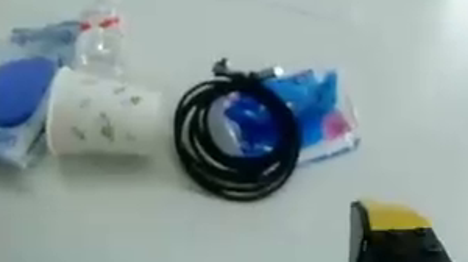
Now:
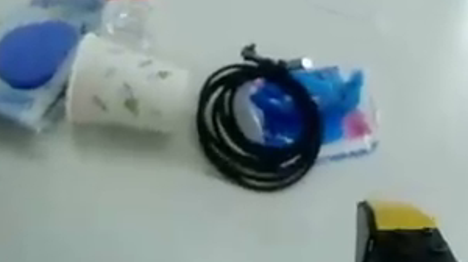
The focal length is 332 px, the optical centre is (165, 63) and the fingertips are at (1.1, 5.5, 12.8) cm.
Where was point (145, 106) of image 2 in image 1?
[121, 132]
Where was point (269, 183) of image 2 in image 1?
[249, 193]
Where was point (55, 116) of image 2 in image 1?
[39, 150]
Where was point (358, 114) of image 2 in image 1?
[336, 114]
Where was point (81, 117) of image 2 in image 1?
[62, 149]
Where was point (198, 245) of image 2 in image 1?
[186, 259]
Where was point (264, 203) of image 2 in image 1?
[247, 213]
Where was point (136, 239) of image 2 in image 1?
[125, 259]
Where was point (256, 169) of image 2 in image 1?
[236, 181]
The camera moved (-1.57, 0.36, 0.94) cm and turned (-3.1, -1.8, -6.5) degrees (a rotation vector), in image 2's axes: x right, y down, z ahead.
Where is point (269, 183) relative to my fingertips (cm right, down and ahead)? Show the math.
Same point in image 1: (249, 193)
Lens distortion: too large to triangulate
Estimated depth ≈ 22.1 cm
Right of the camera ≈ 7.5 cm
Down from the camera ≈ 8.7 cm
From the fingertips = (right, down, depth) − fingertips = (7.5, 8.7, 22.1) − (1.1, 5.5, 12.8) = (6.4, 3.2, 9.3) cm
Between the fingers? no
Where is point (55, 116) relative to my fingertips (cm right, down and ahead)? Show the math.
Same point in image 1: (39, 150)
Lens distortion: too large to triangulate
Estimated depth ≈ 26.3 cm
Right of the camera ≈ -9.1 cm
Down from the camera ≈ 4.4 cm
From the fingertips = (right, down, depth) − fingertips = (-9.1, 4.4, 26.3) − (1.1, 5.5, 12.8) = (-10.2, -1.1, 13.5) cm
Between the fingers? no
